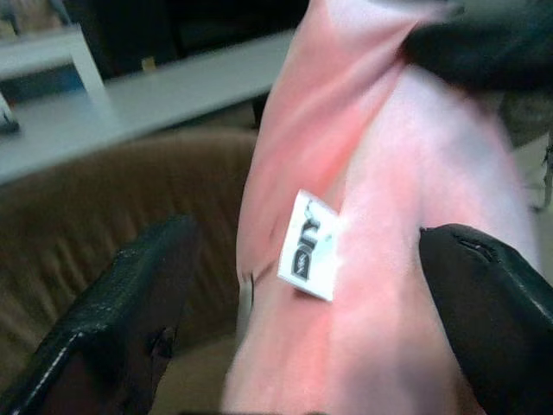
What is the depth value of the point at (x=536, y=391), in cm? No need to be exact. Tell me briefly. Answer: 6 cm or so.
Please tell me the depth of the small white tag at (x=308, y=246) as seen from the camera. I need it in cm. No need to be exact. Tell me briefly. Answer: Somewhere near 10 cm.
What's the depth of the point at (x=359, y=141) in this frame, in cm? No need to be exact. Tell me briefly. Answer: About 13 cm from the camera.
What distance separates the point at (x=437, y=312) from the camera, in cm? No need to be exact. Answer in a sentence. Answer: The camera is 9 cm from the point at (x=437, y=312).
